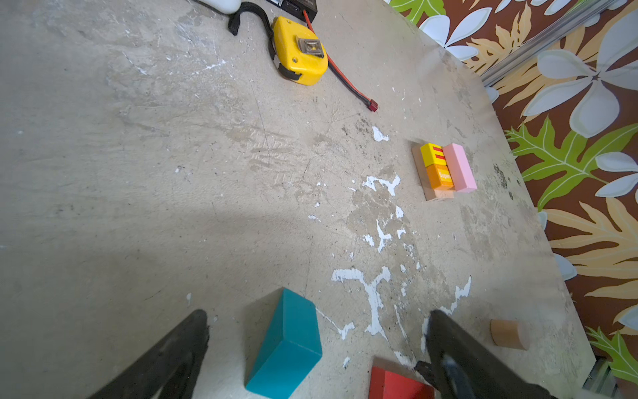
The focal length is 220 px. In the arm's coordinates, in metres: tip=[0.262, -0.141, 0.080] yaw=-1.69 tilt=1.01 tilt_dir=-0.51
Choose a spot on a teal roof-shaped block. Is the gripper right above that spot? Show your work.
Teal roof-shaped block: at (287, 346)
Where the gripper would land: (259, 320)
Gap right in the picture ≈ 0.009 m
Gap up in the picture ≈ -0.012 m
Picture right, in the arm's axes = (cos(yaw), sin(yaw)) = (cos(-1.69), sin(-1.69)) = (-0.119, -0.993)
Picture up, in the arm's axes = (-sin(yaw), cos(yaw)) = (0.993, -0.119)
Move = gap right × picture right + gap up × picture up = 0.009 × (-0.119, -0.993) + (-0.012) × (0.993, -0.119) = (-0.013, -0.008) m
Goal = tip + move = (0.262, -0.141) + (-0.013, -0.008) = (0.249, -0.149) m
Distance to move = √((-0.013)² + (-0.008)²) = 0.015 m
Lined up (within 0.02 m)? 0.015 < 0.02, so yes
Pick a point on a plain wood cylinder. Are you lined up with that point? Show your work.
Plain wood cylinder: at (509, 334)
Where the gripper would land: (259, 320)
Gap right in the picture ≈ 0.310 m
Gap up in the picture ≈ -0.022 m
Picture right, in the arm's axes = (cos(yaw), sin(yaw)) = (cos(-1.69), sin(-1.69)) = (-0.119, -0.993)
Picture up, in the arm's axes = (-sin(yaw), cos(yaw)) = (0.993, -0.119)
Move = gap right × picture right + gap up × picture up = 0.310 × (-0.119, -0.993) + (-0.022) × (0.993, -0.119) = (-0.059, -0.305) m
Goal = tip + move = (0.262, -0.141) + (-0.059, -0.305) = (0.203, -0.446) m
Distance to move = √((-0.059)² + (-0.305)²) = 0.311 m
Lined up (within 0.02 m)? 0.311 ≥ 0.02, so no
